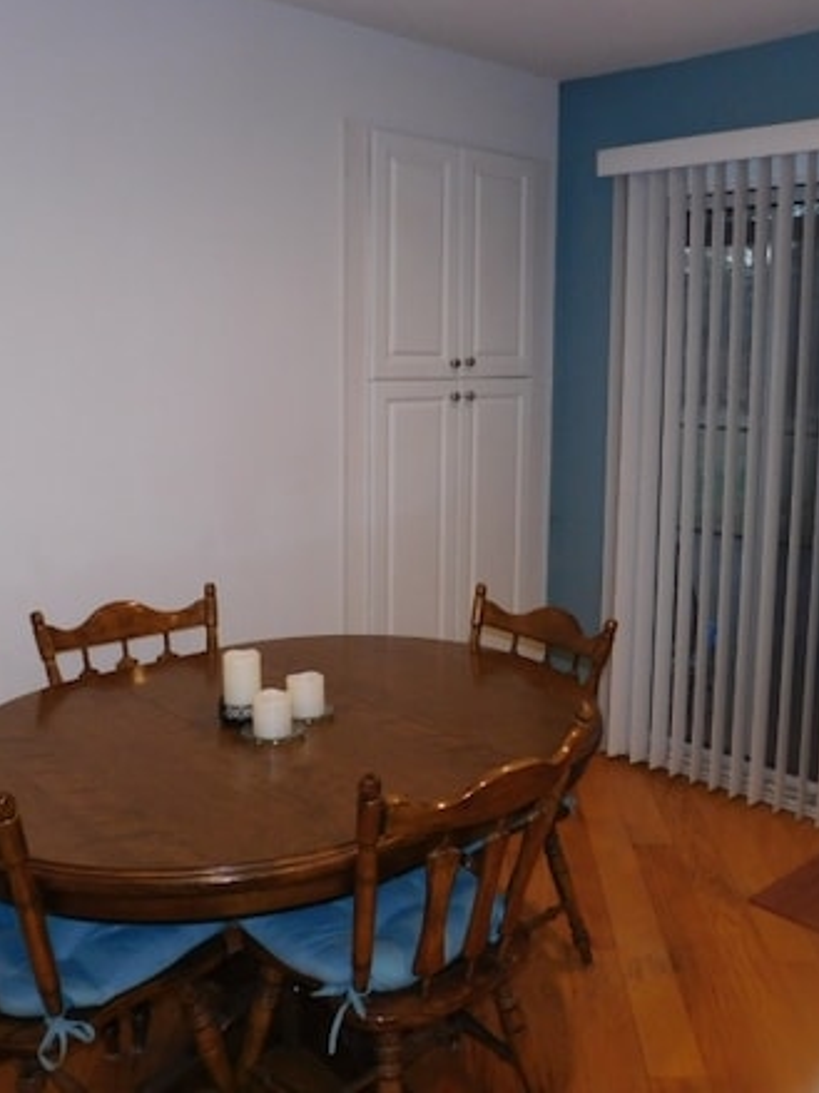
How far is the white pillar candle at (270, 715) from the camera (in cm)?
201.8
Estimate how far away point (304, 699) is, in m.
2.12
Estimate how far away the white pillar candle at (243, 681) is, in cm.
212.4
